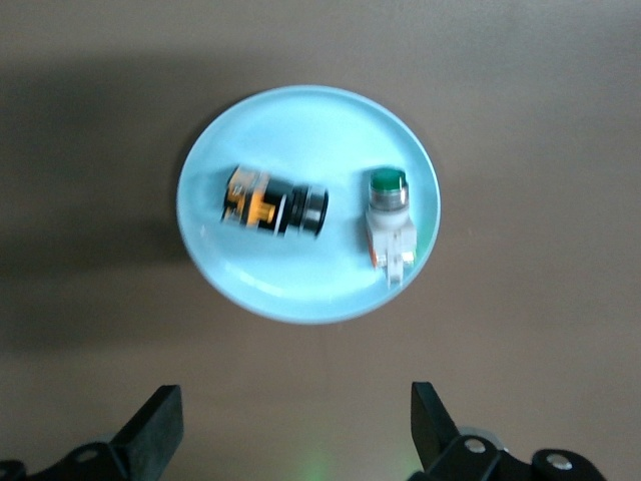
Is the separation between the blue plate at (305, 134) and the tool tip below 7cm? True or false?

false

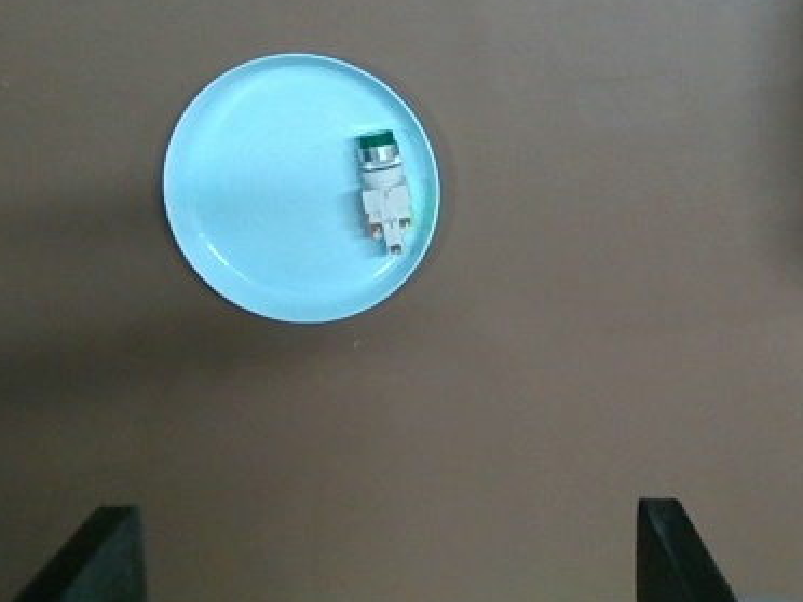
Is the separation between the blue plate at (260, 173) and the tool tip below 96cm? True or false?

true

